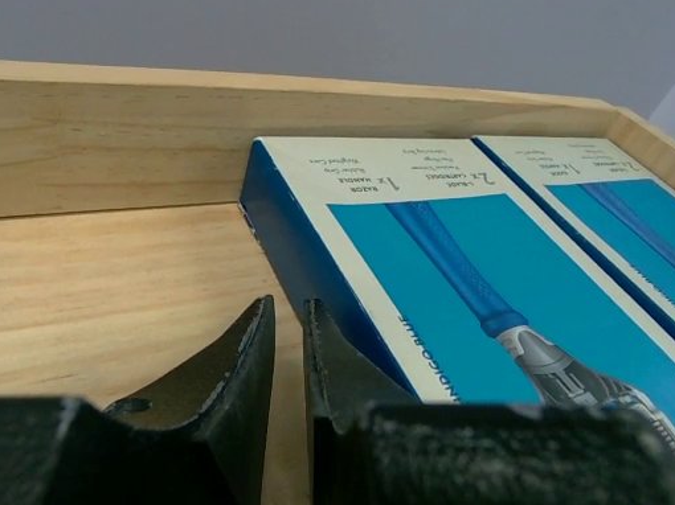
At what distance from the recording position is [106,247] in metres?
0.177

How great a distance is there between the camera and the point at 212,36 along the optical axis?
297 millimetres

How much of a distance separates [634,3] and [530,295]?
42.0cm

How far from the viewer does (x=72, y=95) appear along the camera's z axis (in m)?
0.155

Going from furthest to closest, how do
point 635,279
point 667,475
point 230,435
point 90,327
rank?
point 635,279, point 90,327, point 230,435, point 667,475

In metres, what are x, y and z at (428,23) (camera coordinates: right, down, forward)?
(0.064, -0.163, 0.370)

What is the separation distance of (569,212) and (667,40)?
0.425 meters

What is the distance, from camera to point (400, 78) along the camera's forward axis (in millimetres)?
394

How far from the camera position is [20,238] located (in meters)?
0.167

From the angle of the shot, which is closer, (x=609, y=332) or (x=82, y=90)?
(x=82, y=90)

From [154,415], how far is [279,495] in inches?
3.16

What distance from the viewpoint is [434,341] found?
0.148 m

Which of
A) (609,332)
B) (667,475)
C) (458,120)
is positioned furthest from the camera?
(458,120)

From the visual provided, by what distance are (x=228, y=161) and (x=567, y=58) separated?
39.5 centimetres

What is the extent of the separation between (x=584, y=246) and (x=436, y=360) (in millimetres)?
105

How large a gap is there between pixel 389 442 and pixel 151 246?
0.552 feet

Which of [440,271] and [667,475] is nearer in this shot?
[667,475]

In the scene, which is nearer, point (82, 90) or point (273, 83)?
point (82, 90)

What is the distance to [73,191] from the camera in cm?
17.6

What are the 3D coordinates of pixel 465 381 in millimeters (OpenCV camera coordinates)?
(34, 34, 140)

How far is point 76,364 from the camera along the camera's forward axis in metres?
0.143

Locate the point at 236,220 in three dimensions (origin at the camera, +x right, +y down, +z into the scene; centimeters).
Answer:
(-4.1, -1.3, 20.8)

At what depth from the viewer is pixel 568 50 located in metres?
0.467
